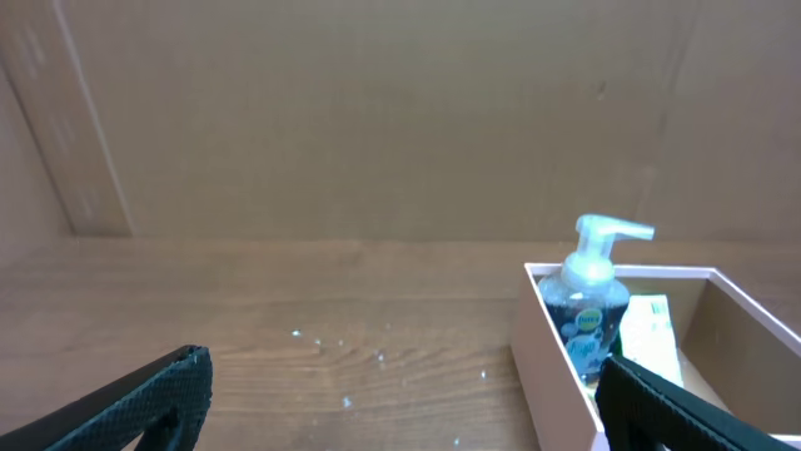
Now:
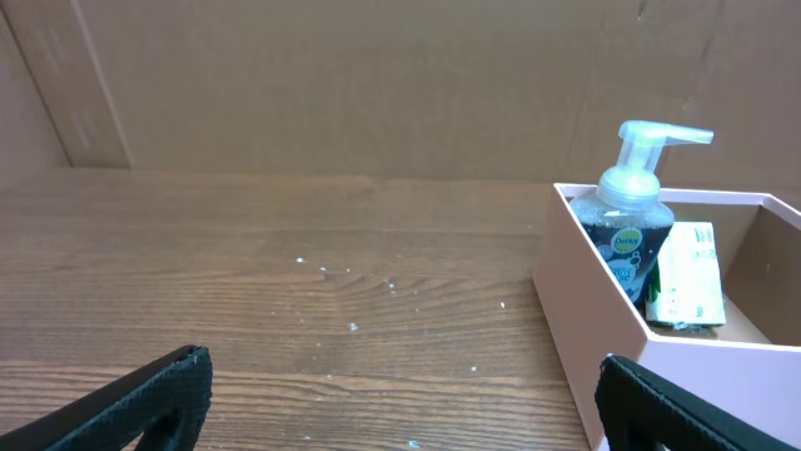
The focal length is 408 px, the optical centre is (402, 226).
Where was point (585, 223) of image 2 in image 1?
[550, 305]
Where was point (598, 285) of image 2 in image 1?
[562, 368]
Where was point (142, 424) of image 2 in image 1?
on the gripper
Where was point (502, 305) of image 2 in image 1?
[483, 374]
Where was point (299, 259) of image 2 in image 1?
[295, 333]
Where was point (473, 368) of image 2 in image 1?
[456, 442]
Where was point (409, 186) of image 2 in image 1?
[397, 250]
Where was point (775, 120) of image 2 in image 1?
[726, 184]
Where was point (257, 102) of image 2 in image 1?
[253, 175]
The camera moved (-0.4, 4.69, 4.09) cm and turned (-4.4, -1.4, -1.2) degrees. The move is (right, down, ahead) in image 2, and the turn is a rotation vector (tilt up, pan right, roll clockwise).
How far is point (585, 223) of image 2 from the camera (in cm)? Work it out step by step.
Same point in image 1: (550, 305)
Lens distortion: small
Without the rotation = (550, 305) rotated by (4.4, 1.4, 1.2) degrees = (558, 277)
Shift in y = 277 - 223 = 54 px
Pixels from centre = 277 - 226 = 51 px
Depth = (focal length × move down - pixels from centre × move ahead) / shift = (408 × 4.69 - 51 × 4.09) / 54 = (1913.52 - 208.59) / 54 = 1704.93 / 54 = 31.6 cm
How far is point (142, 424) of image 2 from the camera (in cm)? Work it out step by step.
Same point in image 1: it moves with the camera, so can't triangulate
Depth by eye ≈ 7.2 cm
